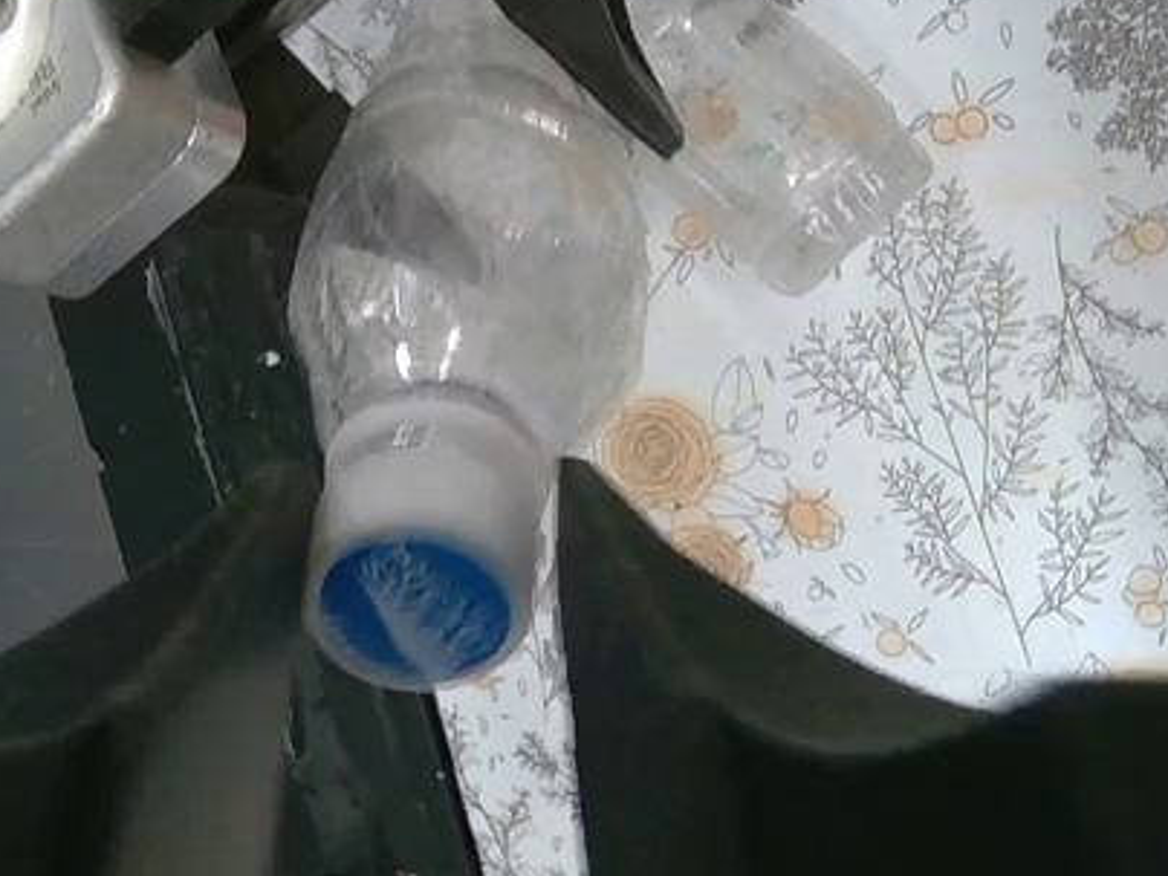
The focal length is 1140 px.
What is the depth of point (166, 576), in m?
0.101
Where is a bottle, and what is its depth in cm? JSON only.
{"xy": [469, 281], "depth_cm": 16.9}
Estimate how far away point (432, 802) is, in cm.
44.5
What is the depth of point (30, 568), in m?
0.503
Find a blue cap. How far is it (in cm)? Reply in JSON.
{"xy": [417, 614], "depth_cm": 13.9}
